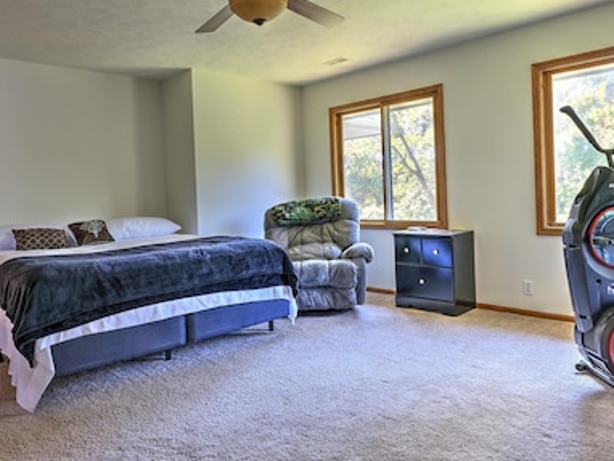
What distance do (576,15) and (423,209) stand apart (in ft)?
7.49

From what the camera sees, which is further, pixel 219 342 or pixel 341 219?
pixel 341 219

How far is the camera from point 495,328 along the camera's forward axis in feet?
13.6

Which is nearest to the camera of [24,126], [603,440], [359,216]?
[603,440]

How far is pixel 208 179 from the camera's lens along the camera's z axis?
544 centimetres

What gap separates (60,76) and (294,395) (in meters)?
4.13

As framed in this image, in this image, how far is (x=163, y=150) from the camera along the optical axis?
230 inches

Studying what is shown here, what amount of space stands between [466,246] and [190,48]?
3221 mm

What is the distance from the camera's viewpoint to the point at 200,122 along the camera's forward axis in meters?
5.35

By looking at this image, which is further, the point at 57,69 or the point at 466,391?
the point at 57,69

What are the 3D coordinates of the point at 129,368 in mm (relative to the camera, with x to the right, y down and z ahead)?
(-1222, 938, 3461)

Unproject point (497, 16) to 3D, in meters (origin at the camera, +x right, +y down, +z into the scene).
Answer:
(1.59, -1.79, 4.00)

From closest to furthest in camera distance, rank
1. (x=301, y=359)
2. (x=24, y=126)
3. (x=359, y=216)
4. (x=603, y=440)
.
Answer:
(x=603, y=440), (x=301, y=359), (x=24, y=126), (x=359, y=216)

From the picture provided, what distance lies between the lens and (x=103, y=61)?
4.84 m

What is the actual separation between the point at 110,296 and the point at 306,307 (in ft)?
6.68

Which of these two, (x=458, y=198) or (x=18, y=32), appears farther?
(x=458, y=198)

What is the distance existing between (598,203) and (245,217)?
3.88 m

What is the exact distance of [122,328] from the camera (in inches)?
128

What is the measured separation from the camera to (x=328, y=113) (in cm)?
610

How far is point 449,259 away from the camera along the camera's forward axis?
462 centimetres

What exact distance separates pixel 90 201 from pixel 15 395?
2.65m

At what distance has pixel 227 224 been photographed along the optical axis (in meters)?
5.67

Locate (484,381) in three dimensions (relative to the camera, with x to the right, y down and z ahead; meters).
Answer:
(1.07, 0.90, 3.06)
